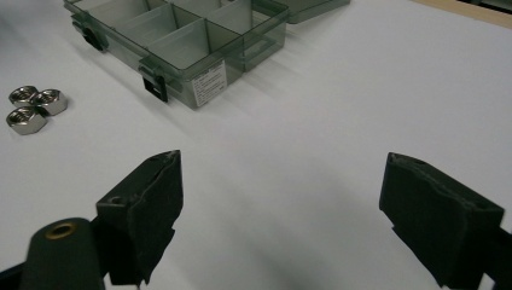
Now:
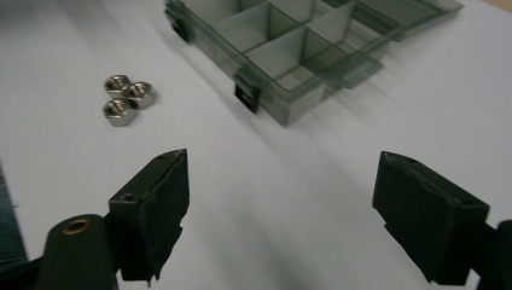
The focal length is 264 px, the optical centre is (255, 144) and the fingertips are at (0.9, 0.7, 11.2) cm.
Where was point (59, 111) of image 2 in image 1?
out of view
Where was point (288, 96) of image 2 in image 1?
[183, 74]
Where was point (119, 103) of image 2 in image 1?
[24, 111]
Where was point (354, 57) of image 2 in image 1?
[247, 36]
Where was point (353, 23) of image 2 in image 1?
[254, 15]
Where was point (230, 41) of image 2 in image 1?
[132, 39]
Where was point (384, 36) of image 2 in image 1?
[273, 18]
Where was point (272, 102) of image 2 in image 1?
[182, 89]
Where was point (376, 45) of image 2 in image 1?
[268, 26]
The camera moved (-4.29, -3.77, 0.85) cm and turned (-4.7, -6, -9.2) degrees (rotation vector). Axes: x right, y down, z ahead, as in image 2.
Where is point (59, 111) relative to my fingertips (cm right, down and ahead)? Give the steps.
In image 1: out of view, so can't triangulate
Estimated depth ≈ 22.7 cm
Right of the camera ≈ -17.1 cm
Down from the camera ≈ -2.9 cm
From the fingertips = (right, down, depth) - fingertips = (-17.1, -2.9, 22.7) - (0.9, 0.7, 11.2) = (-18.0, -3.6, 11.5) cm
Would closing now pinch that exact spot? no
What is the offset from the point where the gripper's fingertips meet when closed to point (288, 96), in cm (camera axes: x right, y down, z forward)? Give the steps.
In image 1: (183, 74)
Lens distortion: small
With the camera's turn undone = (183, 74) rotated by (4.7, 6, 9.2) degrees = (224, 43)
Disparity in x = 224 - 288 = -64 px
Pixels from centre = 224 - 255 = -31 px
Depth = (focal length * move right - pixels from centre * move ahead) / disparity = (264 * (-4.29) - (-31) * 0.85) / (-64) = (-1132.56 - (-26.35)) / (-64) = -1106.21 / (-64) = 17.3 cm
Right of the camera = (x - centre x) * depth / focal length = (288 - 255) * 17.3 / 264 = 2.2 cm
Down from the camera = (y - centre y) * depth / focal length = (96 - 144) * 17.3 / 264 = -3.1 cm
From the fingertips = (right, down, depth) - fingertips = (2.2, -3.1, 17.3) - (0.9, 0.7, 11.2) = (1.3, -3.8, 6.1) cm
Would closing now pinch that exact spot? no
